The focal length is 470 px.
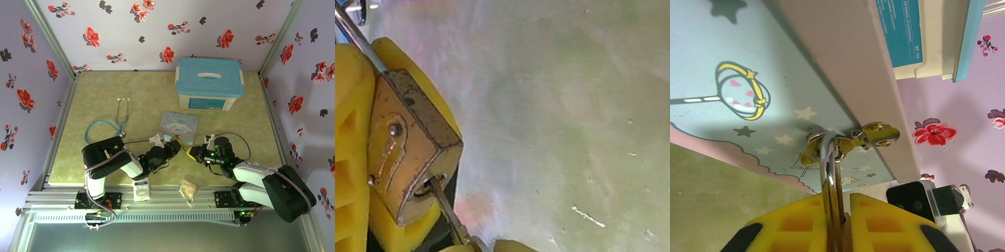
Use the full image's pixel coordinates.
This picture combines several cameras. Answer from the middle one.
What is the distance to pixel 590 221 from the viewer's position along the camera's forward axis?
15.9 cm

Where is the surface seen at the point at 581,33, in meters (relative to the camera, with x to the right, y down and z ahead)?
(0.024, -0.028, 0.141)

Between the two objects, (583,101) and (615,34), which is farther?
(583,101)

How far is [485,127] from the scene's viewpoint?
0.217 metres

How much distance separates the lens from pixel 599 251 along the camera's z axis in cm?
15.9

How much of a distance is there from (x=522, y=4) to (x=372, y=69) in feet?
0.250

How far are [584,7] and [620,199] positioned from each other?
2.28 inches

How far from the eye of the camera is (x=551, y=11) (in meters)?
0.152

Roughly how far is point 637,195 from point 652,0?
0.055m

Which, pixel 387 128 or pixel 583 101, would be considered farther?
pixel 583 101

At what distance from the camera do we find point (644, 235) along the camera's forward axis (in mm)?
137

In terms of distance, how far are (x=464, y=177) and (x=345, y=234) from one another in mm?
139

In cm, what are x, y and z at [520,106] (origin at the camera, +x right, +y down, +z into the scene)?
(0.7, -0.8, 18.4)

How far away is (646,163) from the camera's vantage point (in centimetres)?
13.0

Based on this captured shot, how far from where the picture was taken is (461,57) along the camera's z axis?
0.742 ft

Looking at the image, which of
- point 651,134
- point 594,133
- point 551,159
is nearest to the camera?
point 651,134

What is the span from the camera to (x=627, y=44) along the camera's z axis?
125mm
